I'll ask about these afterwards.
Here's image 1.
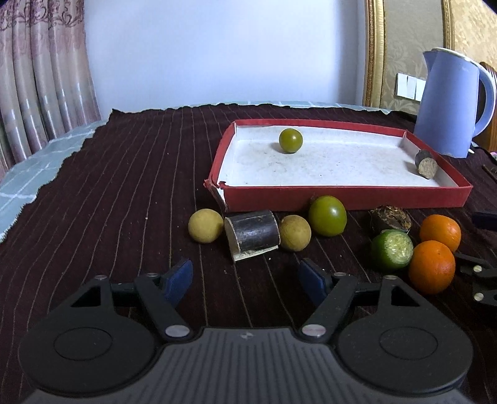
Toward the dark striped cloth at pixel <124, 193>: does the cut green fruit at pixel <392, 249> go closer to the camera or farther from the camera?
Farther.
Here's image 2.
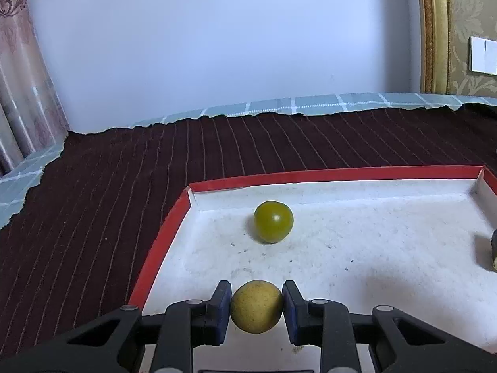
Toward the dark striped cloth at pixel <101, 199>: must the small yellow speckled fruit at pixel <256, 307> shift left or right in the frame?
Left.
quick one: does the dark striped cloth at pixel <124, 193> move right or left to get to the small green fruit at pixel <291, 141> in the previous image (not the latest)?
Right.
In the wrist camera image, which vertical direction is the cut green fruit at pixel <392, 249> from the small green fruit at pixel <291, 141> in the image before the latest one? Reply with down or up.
Down.
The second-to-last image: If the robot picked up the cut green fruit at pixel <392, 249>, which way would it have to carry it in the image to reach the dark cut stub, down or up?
Up.
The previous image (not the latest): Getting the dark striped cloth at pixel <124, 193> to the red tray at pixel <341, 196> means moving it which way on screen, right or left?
Right.
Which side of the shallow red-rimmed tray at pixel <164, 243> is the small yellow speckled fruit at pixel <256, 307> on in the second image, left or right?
Right.
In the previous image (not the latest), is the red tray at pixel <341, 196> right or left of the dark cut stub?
Left.
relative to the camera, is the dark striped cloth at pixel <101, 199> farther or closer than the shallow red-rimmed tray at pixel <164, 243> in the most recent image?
Farther.
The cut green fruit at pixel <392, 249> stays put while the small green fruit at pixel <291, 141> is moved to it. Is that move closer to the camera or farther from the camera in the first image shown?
Closer.
